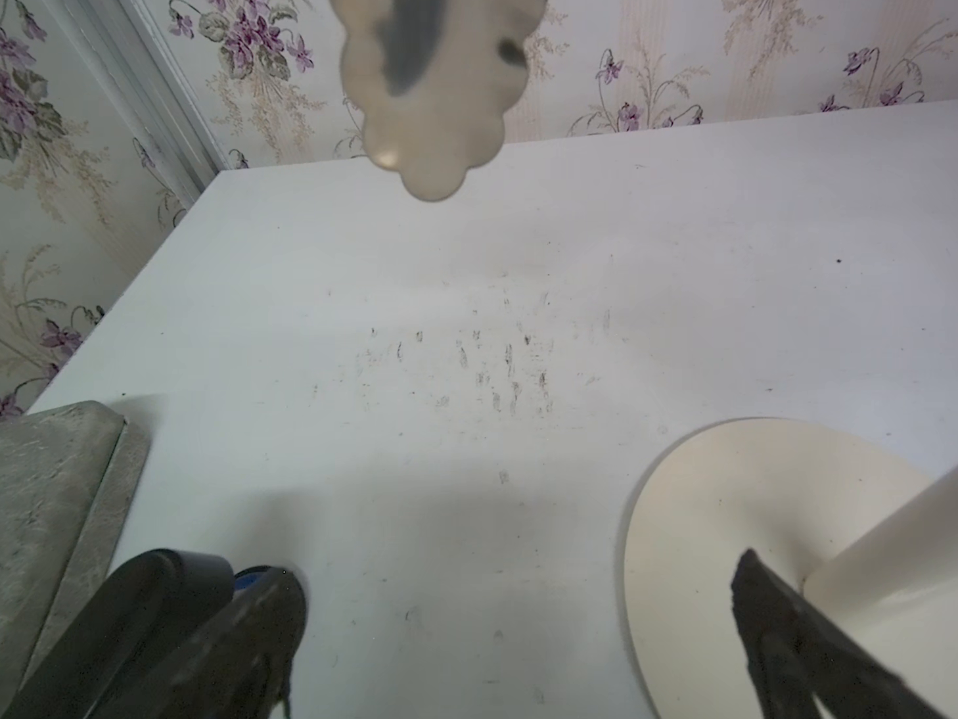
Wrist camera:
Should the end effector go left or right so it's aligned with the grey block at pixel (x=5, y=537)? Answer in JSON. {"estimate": "left"}
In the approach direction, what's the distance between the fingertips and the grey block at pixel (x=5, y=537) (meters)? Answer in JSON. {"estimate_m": 0.056}
